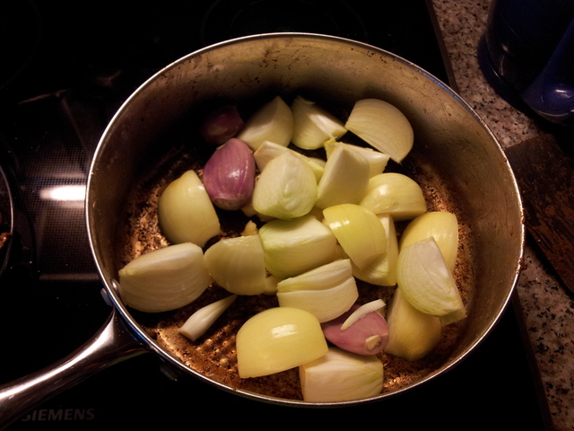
Question: Can u tell how long the shallot skin seen at (230, 175) is
Give it in cm.
Answer: I'd say 4.8 centimetres.

Question: How wide should I open the fingers to get around the yellow onion piece seen at (164, 278)? Give it in cm.
Answer: About 3.7 centimetres, judging by the image.

Question: Can you tell how far the yellow onion piece seen at (164, 278) is from the camera? Give it in cm.
Answer: Its depth is about 38.4 centimetres.

Question: In the real world, how wide is the shallot skin seen at (230, 175)? Give it in cm.
Answer: Around 3.3 centimetres across.

Question: Depth reading at the shallot skin seen at (230, 175)? Give it in cm.
Answer: I'd say 41.5 centimetres.

Question: Compute the norm of the vector from the yellow onion piece seen at (164, 278) to the shallot skin seen at (230, 175). Give it in cm.
Answer: Estimated: 8.1 centimetres.

